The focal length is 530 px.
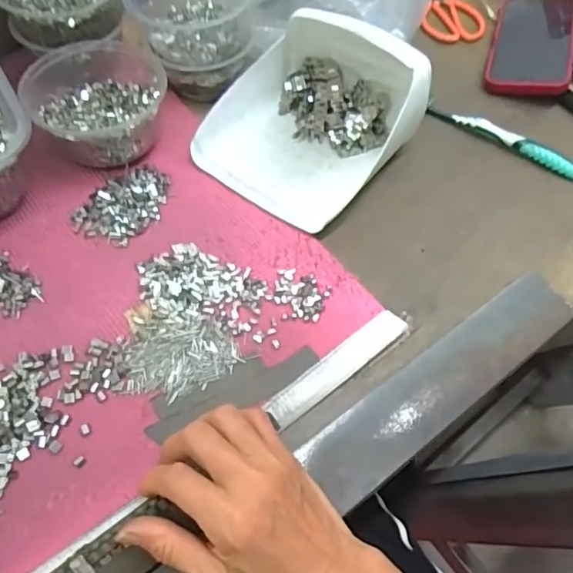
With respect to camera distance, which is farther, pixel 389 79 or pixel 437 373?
pixel 389 79

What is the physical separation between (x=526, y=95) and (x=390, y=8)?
0.171 meters

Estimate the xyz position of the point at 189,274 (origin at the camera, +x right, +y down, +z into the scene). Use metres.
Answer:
(-0.073, -0.009, 0.398)

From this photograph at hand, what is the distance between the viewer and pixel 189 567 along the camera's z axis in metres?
0.280

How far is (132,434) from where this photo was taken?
0.341 meters

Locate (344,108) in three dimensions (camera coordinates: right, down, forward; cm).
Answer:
(5.4, -16.7, 49.2)

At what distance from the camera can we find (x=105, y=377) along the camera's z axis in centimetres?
35.8

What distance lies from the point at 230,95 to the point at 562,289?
0.326 m

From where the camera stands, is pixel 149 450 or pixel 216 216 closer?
pixel 149 450

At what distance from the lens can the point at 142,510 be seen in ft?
1.009

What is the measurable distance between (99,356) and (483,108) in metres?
0.428

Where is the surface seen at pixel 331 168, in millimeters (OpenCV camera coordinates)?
(40, -105, 468)

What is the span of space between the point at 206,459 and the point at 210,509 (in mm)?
26

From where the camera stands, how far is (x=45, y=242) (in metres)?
0.416

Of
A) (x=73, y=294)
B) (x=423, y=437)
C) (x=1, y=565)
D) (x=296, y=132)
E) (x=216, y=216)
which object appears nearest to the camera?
(x=1, y=565)

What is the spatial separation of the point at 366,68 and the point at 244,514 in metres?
0.400

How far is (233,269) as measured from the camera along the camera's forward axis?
0.406 meters

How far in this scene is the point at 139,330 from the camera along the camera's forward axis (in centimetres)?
37.7

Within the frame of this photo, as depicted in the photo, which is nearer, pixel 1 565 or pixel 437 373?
pixel 1 565

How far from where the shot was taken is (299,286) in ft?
1.310

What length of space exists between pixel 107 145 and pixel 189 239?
0.101 m

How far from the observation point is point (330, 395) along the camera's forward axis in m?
0.368

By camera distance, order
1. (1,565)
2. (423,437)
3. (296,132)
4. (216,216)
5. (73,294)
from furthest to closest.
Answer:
(296,132) → (216,216) → (73,294) → (423,437) → (1,565)
